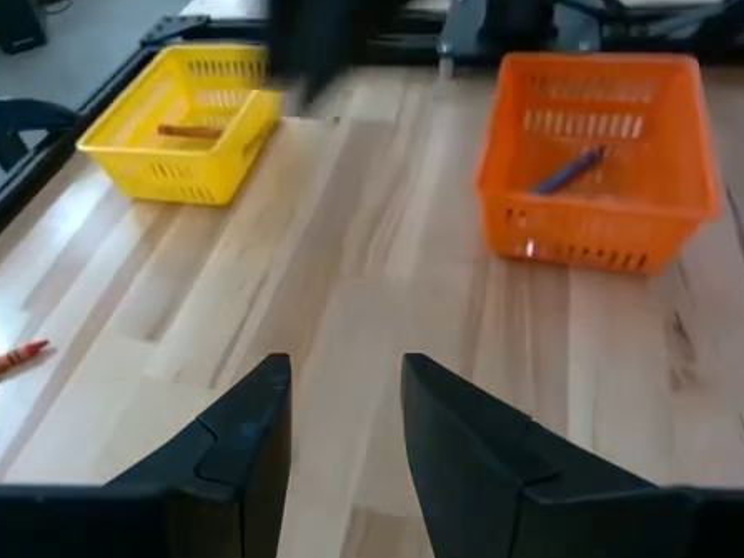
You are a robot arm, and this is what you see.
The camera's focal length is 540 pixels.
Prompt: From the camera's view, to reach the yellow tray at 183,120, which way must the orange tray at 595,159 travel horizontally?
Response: left

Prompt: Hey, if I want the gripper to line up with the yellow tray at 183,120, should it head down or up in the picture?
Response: up

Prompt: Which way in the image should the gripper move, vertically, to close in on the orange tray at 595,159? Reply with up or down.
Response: up

